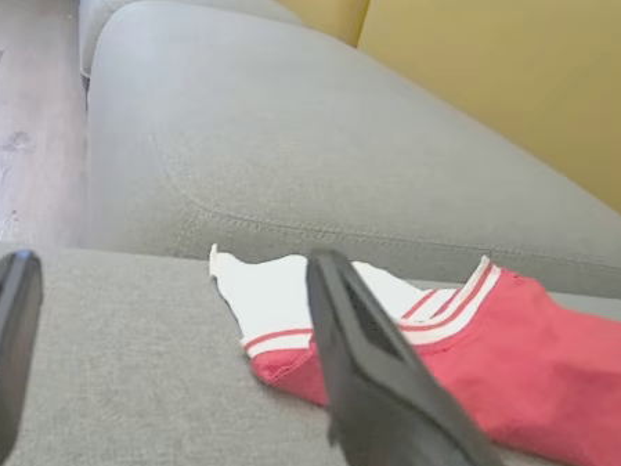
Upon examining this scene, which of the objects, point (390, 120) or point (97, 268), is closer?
point (97, 268)

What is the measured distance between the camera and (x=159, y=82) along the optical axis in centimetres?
85.9

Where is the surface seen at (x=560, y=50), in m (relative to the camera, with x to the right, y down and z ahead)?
(0.348, -0.260, 1.041)

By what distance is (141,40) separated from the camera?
3.554ft

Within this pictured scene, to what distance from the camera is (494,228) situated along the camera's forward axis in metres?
0.678

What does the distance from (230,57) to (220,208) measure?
50.0 centimetres

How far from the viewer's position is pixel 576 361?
31.6 cm

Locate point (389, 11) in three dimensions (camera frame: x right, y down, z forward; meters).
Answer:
(0.168, -0.487, 1.539)

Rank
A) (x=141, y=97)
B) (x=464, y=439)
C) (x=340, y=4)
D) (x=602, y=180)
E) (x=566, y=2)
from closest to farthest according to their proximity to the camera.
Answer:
(x=464, y=439), (x=141, y=97), (x=602, y=180), (x=566, y=2), (x=340, y=4)

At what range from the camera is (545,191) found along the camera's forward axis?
0.801m

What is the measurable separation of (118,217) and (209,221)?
0.134 meters

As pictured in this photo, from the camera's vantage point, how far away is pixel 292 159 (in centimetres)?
66.0

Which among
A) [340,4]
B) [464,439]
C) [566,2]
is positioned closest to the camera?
[464,439]

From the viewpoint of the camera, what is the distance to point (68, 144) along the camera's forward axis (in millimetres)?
1482

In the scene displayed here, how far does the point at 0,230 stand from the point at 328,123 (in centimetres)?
61.9

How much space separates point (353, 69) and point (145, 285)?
887mm

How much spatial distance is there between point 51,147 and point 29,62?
0.734 m

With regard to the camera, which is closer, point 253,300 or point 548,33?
point 253,300

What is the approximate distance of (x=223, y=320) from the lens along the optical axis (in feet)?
1.084

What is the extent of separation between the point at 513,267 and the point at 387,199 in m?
0.129

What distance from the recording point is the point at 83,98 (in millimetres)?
1820

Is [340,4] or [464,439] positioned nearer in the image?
[464,439]

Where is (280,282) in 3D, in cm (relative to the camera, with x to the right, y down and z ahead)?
(-1.8, 2.8, 38.3)
